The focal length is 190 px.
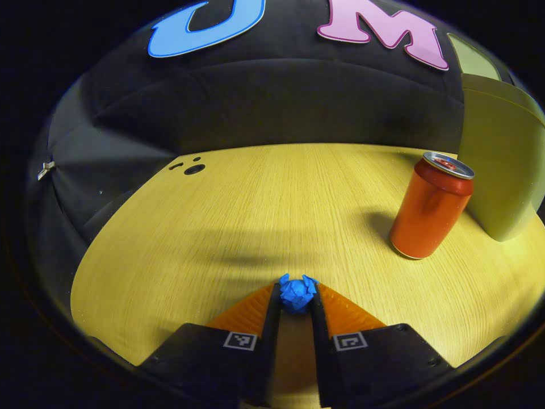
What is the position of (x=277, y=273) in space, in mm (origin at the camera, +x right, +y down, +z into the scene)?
(4, 72, 155)

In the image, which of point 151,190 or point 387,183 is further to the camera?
point 151,190

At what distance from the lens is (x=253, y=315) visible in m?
0.084

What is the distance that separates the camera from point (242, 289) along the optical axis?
0.473ft

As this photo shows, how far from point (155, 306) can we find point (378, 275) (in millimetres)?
220

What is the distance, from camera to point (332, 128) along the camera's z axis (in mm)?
398

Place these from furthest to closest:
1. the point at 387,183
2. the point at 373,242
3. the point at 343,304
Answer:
the point at 387,183 > the point at 373,242 > the point at 343,304

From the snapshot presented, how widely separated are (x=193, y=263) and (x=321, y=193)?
0.203m

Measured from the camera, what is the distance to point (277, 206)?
24.5 centimetres

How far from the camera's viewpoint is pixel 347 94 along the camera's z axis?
1.035 ft

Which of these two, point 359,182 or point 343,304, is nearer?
point 343,304

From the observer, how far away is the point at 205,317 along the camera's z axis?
121mm

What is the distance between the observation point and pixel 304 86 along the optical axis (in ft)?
1.040

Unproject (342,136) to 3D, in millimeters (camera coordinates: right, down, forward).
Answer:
(175, -202, 412)

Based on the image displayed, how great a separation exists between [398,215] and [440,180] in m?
0.072

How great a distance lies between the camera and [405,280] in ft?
0.401

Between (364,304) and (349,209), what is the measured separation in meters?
0.142

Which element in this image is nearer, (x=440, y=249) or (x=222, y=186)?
(x=440, y=249)

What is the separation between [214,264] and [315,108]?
1.328 ft

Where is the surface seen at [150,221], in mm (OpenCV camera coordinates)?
(-202, 30, 248)

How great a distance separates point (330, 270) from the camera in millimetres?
151

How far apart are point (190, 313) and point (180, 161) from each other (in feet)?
1.612

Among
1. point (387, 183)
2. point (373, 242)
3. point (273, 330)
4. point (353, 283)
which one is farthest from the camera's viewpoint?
point (387, 183)
